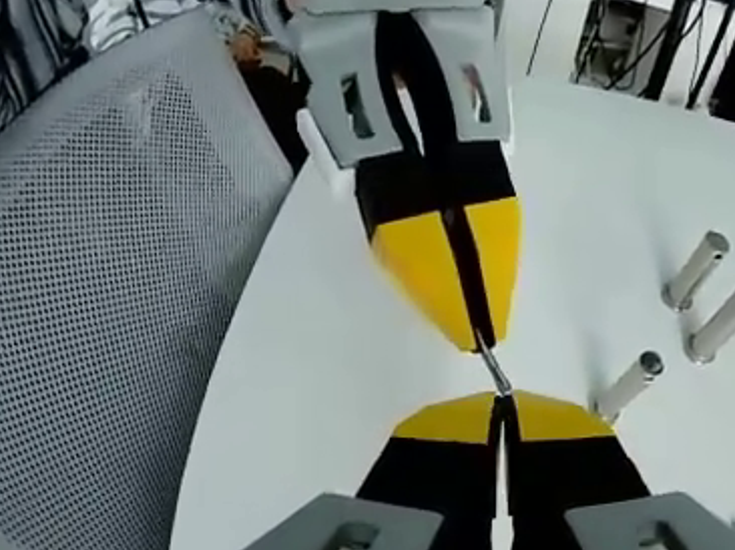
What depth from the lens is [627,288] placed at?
0.260 metres

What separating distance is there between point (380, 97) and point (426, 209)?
0.138 feet

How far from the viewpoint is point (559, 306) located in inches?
10.12

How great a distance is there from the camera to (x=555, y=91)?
1.433 ft

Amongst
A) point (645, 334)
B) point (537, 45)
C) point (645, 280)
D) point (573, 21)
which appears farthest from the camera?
point (537, 45)

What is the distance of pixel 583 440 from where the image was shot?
8.0cm

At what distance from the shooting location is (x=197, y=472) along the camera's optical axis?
0.203 metres

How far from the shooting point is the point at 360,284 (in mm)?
277

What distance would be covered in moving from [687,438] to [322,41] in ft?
0.913

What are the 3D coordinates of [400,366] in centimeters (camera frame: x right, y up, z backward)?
(1.7, -5.2, -24.0)

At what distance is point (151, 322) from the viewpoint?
0.778 ft

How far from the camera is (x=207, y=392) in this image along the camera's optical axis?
0.233 metres

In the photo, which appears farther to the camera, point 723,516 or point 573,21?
point 573,21

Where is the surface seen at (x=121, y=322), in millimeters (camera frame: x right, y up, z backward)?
(-145, -32, -217)

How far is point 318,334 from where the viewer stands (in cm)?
25.6

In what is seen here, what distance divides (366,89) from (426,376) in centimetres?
16.0

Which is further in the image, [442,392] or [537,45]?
[537,45]

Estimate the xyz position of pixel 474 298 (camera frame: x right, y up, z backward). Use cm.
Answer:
(3.4, -0.8, -13.3)

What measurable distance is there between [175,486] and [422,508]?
0.753 feet

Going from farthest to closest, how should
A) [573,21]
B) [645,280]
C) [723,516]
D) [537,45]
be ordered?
[537,45]
[573,21]
[645,280]
[723,516]

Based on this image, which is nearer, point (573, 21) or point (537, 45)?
point (573, 21)

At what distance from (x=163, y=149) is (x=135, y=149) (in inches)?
0.89
